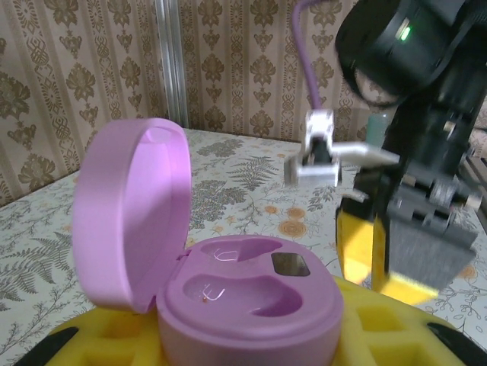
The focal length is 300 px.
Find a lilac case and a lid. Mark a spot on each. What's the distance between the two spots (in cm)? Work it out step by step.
Lilac case: at (229, 300), depth ≈ 6.6 cm
Lid: at (132, 203), depth ≈ 7.4 cm
Gap across the image ≈ 3.2 cm
Depth gap = 7.4 - 6.6 = 0.8 cm
Straight-line distance = √(gap across the image² + depth gap²) = √(3.2² + 0.8²) = 3.3 cm
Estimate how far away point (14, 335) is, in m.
0.28
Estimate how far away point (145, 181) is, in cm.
8.0
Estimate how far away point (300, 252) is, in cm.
8.2
